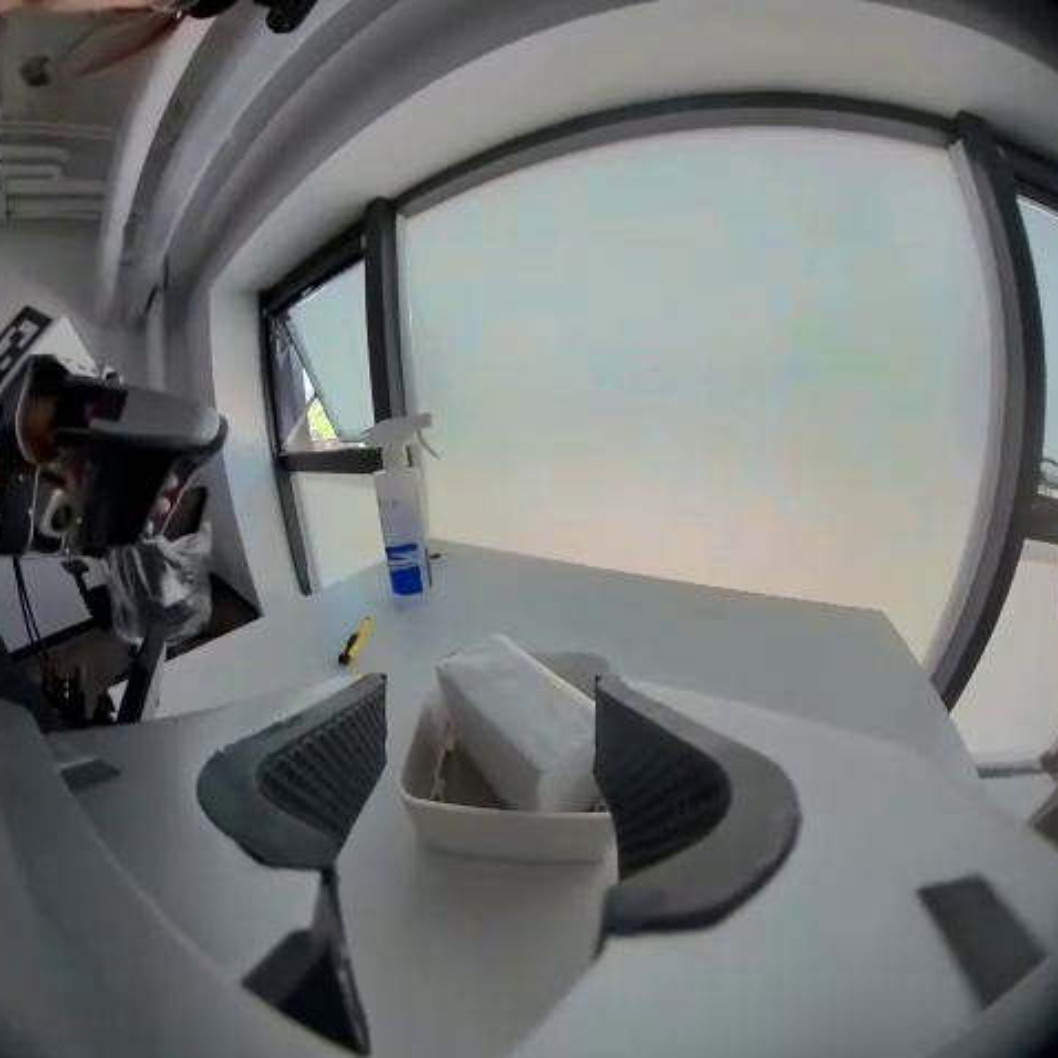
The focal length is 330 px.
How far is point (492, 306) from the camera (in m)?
0.816
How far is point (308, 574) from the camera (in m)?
1.758
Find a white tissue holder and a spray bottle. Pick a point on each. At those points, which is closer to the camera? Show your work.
White tissue holder: pixel (461, 828), depth ~ 13.9 cm
Spray bottle: pixel (397, 481), depth ~ 40.0 cm
Comparison: 13.9 < 40.0
Closer to the camera: white tissue holder
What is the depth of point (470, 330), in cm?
87.3
